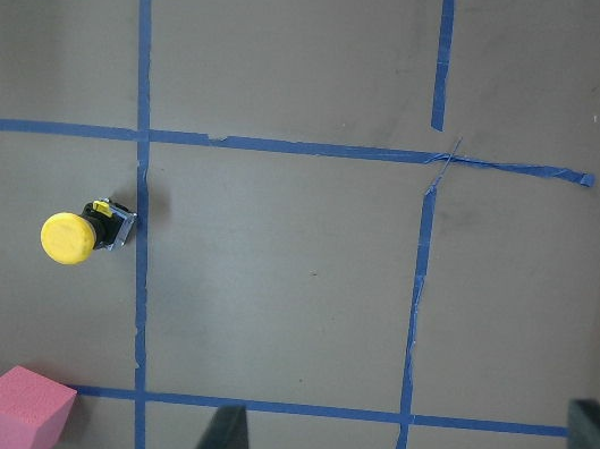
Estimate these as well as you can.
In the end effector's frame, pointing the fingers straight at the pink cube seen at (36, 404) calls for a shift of 29.4 centimeters left and 12.4 centimeters down.
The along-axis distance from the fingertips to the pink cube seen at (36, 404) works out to 27.2 centimeters.
